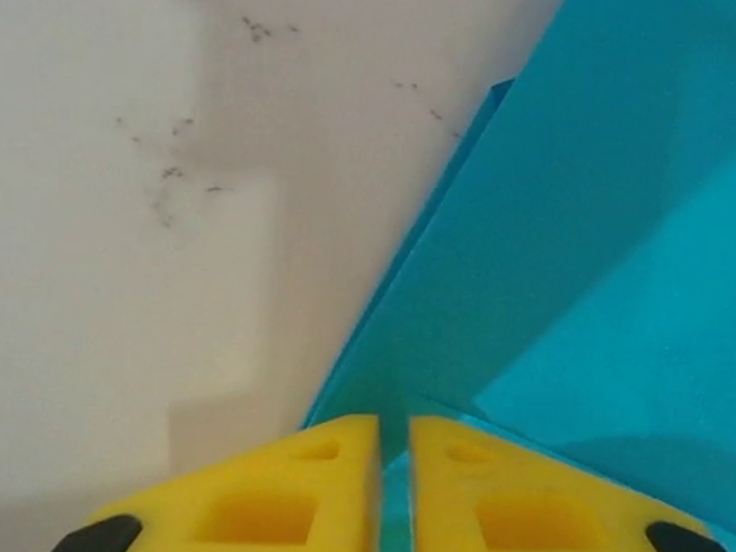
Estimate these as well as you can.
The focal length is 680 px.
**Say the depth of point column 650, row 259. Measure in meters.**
0.108m.

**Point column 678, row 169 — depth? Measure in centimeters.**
10.5cm.

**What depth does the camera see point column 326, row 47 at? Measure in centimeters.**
8.1cm.

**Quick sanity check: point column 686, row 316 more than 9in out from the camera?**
No.

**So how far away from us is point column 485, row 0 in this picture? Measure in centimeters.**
8.8cm.

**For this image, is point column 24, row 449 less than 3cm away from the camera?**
No.

